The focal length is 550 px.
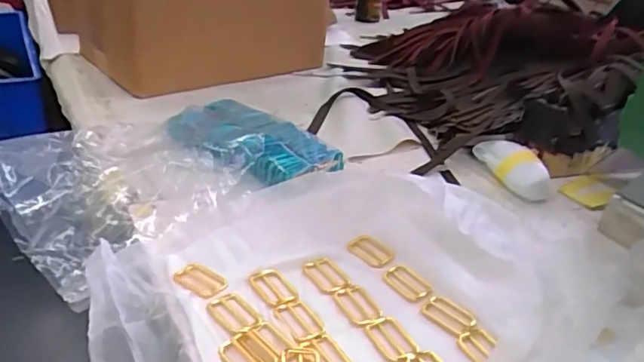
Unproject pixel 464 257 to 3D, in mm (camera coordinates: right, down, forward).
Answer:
(135, 73, 525)

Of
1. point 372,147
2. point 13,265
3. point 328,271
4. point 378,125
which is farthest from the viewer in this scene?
point 13,265

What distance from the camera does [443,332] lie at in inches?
18.31

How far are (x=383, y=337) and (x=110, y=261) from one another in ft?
0.791

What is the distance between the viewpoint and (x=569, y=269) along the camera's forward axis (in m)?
0.566

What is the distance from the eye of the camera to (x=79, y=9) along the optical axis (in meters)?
1.056

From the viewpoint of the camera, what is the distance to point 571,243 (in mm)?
610

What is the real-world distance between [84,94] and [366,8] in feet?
2.353

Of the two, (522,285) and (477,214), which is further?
(477,214)

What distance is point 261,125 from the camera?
705mm

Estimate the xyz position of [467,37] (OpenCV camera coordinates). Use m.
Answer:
(0.272, -0.268, 1.035)

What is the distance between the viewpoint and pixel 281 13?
1.063 metres

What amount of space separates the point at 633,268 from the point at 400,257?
212 millimetres

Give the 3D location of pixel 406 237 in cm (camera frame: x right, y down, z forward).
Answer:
(8.4, 5.6, 55.2)

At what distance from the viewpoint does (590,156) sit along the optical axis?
0.728 m

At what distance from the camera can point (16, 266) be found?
1727mm

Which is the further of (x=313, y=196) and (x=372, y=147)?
(x=372, y=147)

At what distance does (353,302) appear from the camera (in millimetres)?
489

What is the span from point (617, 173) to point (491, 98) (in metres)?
0.225

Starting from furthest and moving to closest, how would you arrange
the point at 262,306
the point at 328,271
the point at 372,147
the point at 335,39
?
the point at 335,39
the point at 372,147
the point at 328,271
the point at 262,306

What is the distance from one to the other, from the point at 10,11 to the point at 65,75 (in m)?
1.825

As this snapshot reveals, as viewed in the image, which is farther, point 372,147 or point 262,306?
point 372,147

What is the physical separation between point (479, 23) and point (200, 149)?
2.090ft
